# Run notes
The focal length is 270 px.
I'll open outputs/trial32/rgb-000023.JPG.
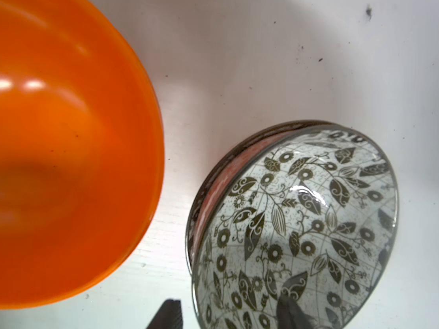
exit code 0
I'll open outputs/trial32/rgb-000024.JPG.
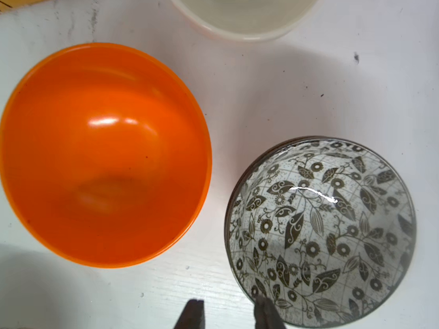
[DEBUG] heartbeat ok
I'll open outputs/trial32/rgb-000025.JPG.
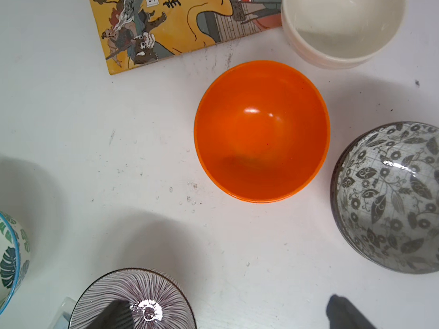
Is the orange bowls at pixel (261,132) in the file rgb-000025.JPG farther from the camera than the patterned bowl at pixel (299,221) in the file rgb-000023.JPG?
Yes
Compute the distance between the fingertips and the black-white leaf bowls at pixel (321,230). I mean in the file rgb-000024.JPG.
Around 5.4 in
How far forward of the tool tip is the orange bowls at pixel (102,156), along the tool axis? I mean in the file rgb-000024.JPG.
Around 4.2 in
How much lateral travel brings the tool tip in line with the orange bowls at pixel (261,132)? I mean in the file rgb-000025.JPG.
1.2 in to the right
